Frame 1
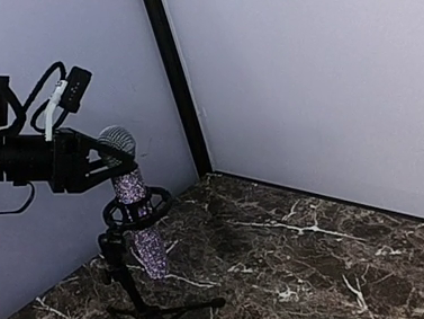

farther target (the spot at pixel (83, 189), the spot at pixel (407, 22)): The spot at pixel (407, 22)
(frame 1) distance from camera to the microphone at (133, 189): 49.1 cm
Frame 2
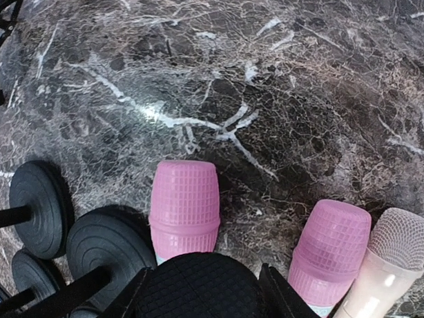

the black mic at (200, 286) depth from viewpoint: 7.4 cm
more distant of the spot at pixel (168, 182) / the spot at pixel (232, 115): The spot at pixel (232, 115)
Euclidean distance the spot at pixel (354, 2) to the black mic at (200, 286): 22.0 cm
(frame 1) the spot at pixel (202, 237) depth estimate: 74.6 cm
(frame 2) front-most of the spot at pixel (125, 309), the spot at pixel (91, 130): The spot at pixel (125, 309)
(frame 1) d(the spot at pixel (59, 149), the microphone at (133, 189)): 12.3 cm
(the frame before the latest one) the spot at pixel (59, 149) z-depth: 39.9 cm
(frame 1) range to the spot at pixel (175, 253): 72.1 cm
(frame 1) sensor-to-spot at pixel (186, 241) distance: 74.4 cm
